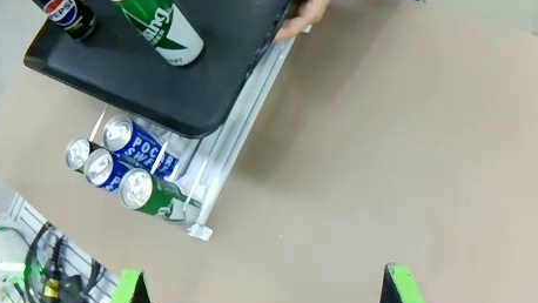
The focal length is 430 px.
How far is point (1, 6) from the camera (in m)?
2.78
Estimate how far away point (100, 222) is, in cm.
68.8
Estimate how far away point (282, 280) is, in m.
0.56
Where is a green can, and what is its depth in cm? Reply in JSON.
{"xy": [146, 193], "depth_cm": 50.4}
